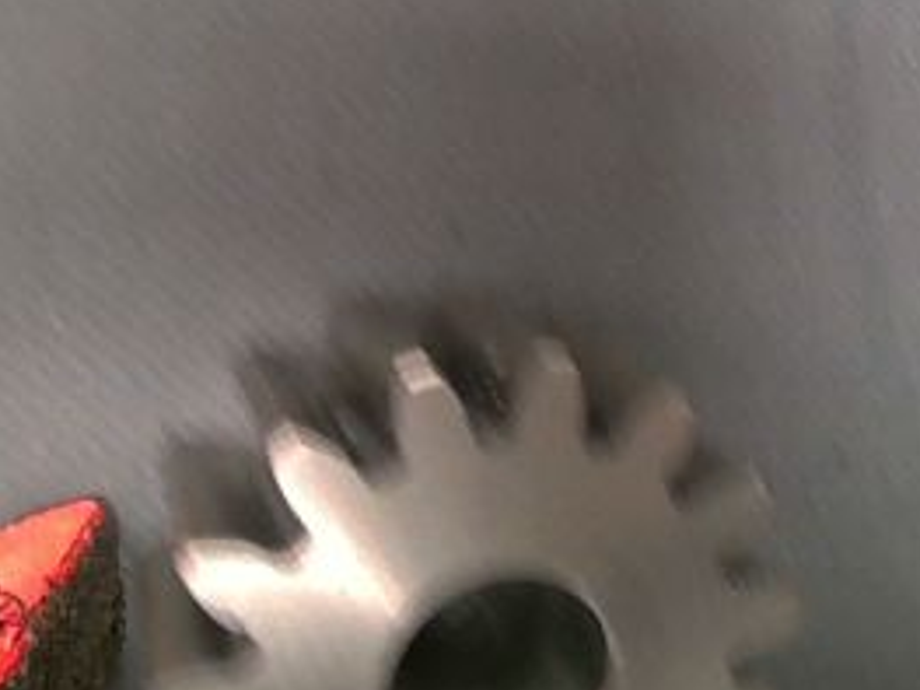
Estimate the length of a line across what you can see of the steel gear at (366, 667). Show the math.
True span ≈ 4.2 cm
Endpoints: (148, 667), (736, 667)
Span in pixels = 736 - 148 = 588 px
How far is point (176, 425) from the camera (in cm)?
10.0
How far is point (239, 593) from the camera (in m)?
0.086
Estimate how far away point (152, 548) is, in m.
0.098
